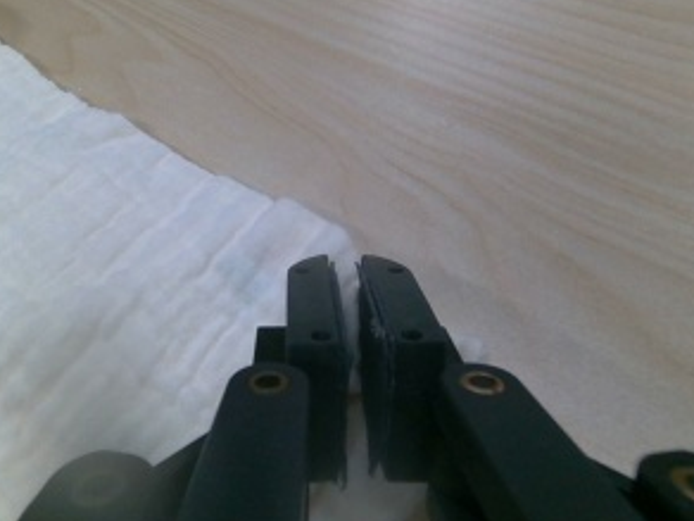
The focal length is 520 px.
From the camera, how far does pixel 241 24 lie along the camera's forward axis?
179mm

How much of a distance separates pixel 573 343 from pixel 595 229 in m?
0.028

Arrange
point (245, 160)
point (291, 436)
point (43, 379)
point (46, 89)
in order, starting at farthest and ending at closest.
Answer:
1. point (46, 89)
2. point (245, 160)
3. point (43, 379)
4. point (291, 436)

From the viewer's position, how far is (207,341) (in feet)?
0.323

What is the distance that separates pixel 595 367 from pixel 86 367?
10.0 cm

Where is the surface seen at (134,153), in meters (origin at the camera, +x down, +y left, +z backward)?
(-0.032, 0.064, -0.150)

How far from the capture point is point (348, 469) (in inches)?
3.18

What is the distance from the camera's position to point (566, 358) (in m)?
0.105

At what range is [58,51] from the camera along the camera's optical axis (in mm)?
190

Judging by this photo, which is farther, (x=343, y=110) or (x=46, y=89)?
(x=46, y=89)

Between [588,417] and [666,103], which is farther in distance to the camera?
[666,103]

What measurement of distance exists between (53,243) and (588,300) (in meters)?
0.127

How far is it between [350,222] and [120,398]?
0.065 m

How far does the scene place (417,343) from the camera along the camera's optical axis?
75 mm

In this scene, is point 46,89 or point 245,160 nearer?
point 245,160

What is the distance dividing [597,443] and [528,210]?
5.2cm

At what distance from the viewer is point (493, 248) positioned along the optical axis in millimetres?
120

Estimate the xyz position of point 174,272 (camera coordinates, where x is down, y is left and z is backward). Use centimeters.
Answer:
(0.3, 3.8, -11.2)

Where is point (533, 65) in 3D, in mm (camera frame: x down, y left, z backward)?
(-54, -51, -147)

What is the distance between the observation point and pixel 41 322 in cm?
10.7

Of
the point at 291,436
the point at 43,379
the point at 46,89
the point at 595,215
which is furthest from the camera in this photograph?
the point at 46,89

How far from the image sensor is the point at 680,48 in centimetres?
14.3

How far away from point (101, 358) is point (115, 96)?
107mm
